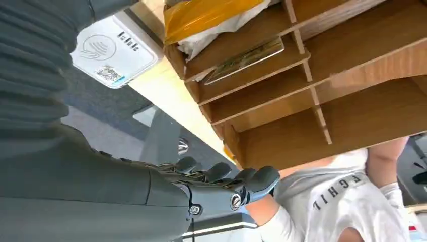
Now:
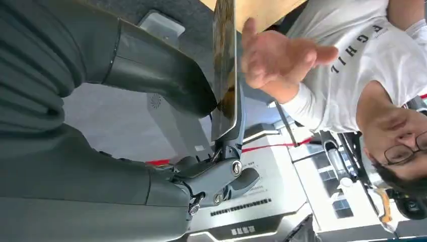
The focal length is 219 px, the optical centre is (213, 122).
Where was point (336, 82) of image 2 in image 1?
[317, 218]
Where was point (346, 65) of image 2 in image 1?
[328, 204]
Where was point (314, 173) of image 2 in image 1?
out of view
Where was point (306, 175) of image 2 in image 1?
out of view
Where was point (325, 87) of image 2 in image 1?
[304, 220]
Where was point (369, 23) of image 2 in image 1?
[350, 174]
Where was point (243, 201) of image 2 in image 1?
out of view
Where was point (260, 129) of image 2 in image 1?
[238, 220]
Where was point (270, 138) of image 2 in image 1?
[246, 231]
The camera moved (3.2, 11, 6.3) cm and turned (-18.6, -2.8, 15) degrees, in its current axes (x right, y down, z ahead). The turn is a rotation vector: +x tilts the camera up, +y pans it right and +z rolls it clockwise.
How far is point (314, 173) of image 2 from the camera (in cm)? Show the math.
Same point in image 1: out of view, so can't triangulate
Estimated depth ~ 523.5 cm
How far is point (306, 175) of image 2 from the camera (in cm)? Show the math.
Same point in image 1: out of view, so can't triangulate
Estimated depth ~ 531.1 cm
